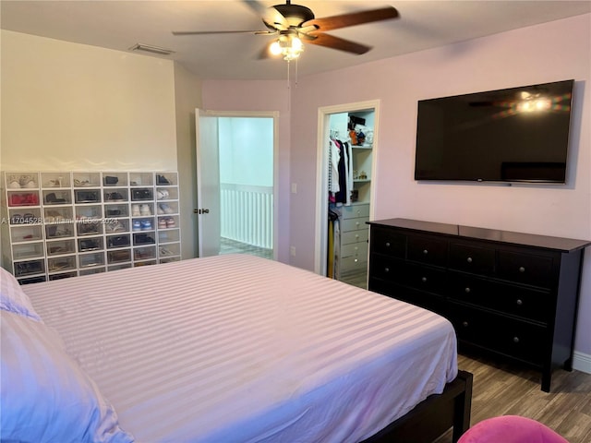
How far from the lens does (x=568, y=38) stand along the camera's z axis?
2523 millimetres

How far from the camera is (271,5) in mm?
2402

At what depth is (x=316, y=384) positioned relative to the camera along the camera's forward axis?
4.16 ft

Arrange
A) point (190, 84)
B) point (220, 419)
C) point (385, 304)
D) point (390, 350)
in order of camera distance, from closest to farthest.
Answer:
point (220, 419)
point (390, 350)
point (385, 304)
point (190, 84)

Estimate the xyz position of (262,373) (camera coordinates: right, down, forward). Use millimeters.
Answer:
(-112, 519, 1312)

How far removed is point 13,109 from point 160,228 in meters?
1.49

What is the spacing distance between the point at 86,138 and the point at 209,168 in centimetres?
124

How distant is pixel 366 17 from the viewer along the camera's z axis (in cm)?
206

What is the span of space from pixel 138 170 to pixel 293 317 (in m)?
2.58

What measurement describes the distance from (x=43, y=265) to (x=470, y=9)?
3661 mm

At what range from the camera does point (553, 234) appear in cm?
266

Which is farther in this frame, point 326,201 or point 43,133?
point 326,201

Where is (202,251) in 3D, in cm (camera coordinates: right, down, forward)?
(-102, 33, 421)

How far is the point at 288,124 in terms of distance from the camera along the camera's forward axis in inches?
179

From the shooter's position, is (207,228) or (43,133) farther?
(207,228)

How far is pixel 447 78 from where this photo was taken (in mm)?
3164

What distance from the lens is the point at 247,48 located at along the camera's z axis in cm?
327

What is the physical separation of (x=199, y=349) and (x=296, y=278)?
1.02 meters

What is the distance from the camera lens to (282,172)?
464 cm

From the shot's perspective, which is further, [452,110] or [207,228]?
[207,228]

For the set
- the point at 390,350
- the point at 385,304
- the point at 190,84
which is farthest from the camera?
the point at 190,84

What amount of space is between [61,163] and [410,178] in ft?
10.0

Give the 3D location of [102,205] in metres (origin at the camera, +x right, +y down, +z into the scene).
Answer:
(-1.69, -0.14, 3.36)
